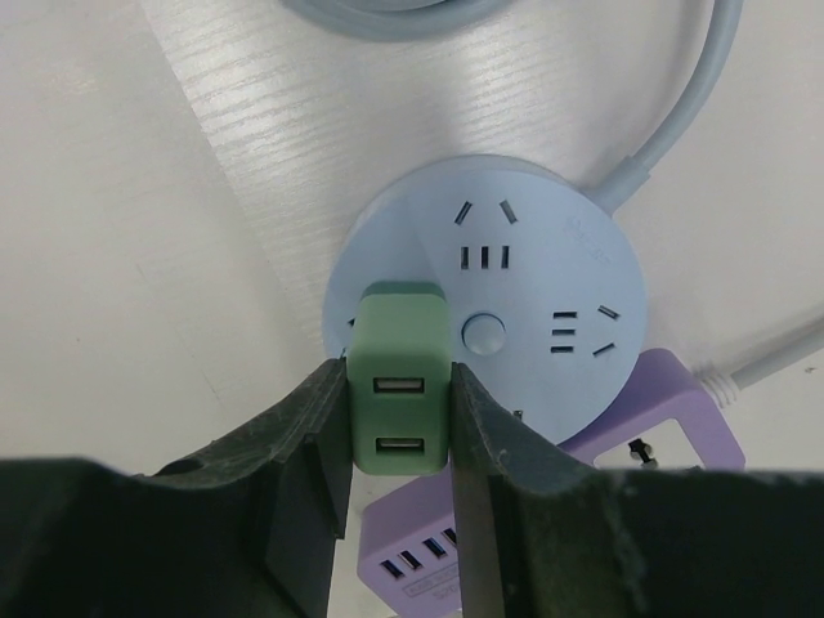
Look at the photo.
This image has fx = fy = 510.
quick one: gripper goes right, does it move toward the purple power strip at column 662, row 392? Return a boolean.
True

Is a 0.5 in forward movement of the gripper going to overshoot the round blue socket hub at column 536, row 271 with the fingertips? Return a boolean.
False

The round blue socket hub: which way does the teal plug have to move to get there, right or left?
Right

